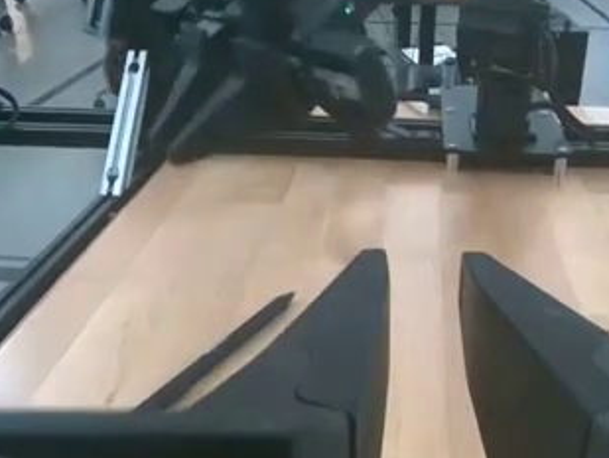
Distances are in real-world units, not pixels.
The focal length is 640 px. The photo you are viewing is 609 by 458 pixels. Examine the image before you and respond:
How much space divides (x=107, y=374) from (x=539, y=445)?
1.187 ft

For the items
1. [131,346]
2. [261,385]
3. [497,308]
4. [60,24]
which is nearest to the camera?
[261,385]

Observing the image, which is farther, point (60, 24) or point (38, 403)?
point (60, 24)

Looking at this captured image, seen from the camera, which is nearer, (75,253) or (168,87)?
(75,253)

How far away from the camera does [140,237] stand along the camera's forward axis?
1.795 feet

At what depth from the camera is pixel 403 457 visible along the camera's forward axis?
0.333m

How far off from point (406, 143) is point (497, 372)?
0.584 meters

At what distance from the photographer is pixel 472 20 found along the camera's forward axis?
22.90 inches

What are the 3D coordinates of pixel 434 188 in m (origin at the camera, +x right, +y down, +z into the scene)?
(0.125, -0.039, 0.601)

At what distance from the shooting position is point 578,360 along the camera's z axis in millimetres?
67

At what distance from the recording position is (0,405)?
384 millimetres

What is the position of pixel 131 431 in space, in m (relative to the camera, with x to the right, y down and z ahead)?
(-0.009, 0.011, 0.037)

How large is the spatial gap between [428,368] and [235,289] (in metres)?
0.155

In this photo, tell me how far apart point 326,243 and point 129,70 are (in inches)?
11.28

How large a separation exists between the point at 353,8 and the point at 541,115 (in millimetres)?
366

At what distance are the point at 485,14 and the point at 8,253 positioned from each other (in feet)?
6.529

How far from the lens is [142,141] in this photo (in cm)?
67.0

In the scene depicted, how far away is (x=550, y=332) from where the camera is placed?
7.4cm

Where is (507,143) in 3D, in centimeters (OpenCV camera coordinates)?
(20.7, -8.7, 63.1)

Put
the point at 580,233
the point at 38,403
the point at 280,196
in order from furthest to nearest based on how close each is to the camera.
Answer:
the point at 280,196, the point at 580,233, the point at 38,403

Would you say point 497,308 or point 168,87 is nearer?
point 497,308

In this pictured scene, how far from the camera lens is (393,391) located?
37.3cm

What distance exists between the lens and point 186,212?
583 millimetres
